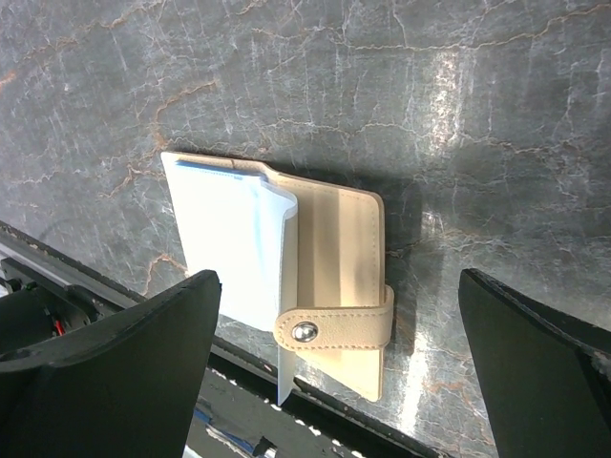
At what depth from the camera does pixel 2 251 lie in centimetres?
53.5

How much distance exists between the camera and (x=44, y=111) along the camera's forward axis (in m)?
0.347

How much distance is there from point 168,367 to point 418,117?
0.121 meters

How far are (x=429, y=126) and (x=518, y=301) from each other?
78 millimetres

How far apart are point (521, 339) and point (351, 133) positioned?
4.38 inches

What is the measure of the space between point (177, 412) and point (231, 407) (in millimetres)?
228

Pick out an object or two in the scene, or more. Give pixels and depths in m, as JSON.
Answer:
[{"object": "holder", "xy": [345, 239], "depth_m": 0.176}]

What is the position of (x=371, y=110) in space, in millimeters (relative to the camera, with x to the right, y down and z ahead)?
(28, -49, 168)

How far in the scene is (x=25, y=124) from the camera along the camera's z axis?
37.7cm

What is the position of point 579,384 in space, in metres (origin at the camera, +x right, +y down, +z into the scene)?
(0.050, 0.028, 0.070)

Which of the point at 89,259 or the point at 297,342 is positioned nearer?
the point at 297,342

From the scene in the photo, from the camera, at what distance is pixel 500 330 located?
10.8 centimetres

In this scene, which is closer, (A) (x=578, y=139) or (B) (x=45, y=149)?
(A) (x=578, y=139)

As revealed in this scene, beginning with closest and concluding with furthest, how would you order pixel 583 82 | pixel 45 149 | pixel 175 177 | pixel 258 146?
1. pixel 583 82
2. pixel 258 146
3. pixel 175 177
4. pixel 45 149

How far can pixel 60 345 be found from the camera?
8.5 cm

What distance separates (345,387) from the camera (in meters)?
0.235

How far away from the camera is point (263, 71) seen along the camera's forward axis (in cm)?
19.6

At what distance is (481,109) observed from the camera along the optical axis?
141 mm
